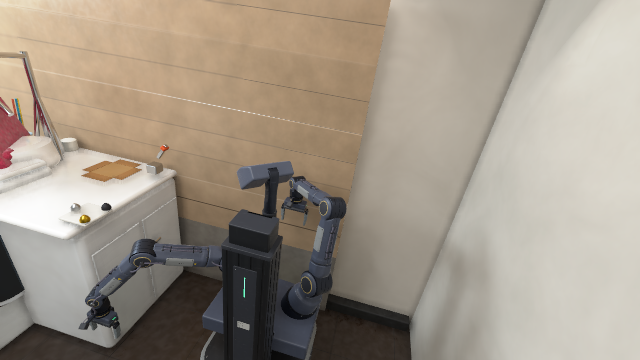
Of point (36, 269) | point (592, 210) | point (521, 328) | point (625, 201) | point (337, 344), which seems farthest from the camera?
point (337, 344)

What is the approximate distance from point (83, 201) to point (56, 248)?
0.701 ft

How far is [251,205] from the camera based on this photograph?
1.65 metres

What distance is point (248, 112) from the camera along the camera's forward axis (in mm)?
1415

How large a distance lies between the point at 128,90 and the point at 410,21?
4.687 feet

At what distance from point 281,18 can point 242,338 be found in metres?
1.28

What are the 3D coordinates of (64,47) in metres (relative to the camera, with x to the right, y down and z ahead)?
(-1.324, -0.687, 1.491)

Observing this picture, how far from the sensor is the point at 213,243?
6.039 ft

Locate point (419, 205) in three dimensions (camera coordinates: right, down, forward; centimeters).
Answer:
(51.9, 13.3, 150.1)

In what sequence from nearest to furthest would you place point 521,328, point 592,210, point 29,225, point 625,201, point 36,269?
point 625,201 → point 592,210 → point 521,328 → point 29,225 → point 36,269

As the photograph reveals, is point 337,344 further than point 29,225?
Yes

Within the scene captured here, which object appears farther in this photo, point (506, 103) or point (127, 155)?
point (127, 155)

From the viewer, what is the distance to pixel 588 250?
0.62 m

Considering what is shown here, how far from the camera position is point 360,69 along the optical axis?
1222mm

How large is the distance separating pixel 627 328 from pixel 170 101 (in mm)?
1768

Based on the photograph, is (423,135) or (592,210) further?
(423,135)

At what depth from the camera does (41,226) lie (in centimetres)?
112.1

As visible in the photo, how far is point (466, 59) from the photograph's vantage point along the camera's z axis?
118.7 centimetres

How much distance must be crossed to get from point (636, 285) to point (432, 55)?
1.00 metres

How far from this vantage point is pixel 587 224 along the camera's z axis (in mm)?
642

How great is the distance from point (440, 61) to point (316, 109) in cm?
56.4

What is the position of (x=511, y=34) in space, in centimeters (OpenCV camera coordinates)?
(74.5, -56.6, 112.0)

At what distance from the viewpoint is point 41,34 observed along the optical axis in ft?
4.88
